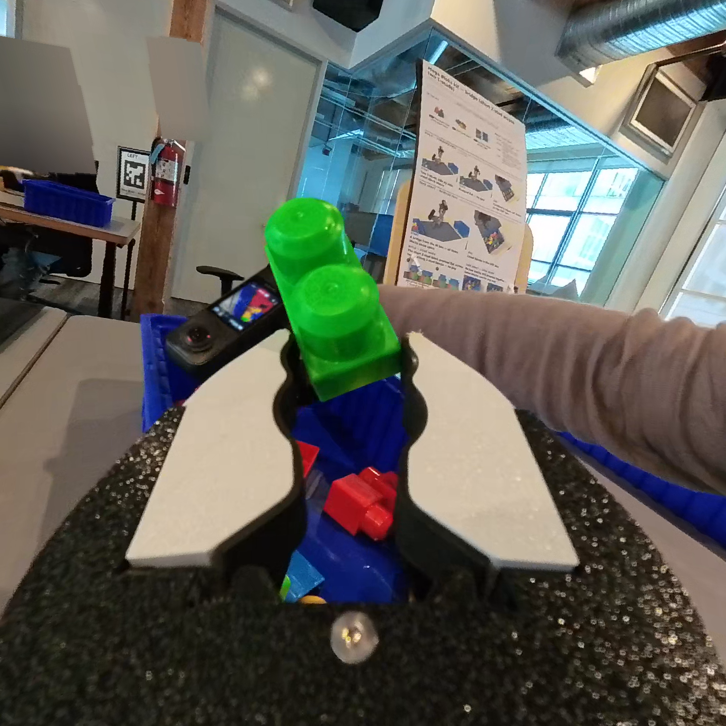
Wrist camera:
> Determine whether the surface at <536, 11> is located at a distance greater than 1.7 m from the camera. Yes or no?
yes
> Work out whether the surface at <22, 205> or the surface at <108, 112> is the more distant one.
the surface at <108, 112>
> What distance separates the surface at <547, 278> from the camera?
approx. 5.07 m
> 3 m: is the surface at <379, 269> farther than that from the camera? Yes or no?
yes
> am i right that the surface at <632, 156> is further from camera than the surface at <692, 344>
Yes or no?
yes
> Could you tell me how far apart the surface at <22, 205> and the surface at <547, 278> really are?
approx. 5.15 m
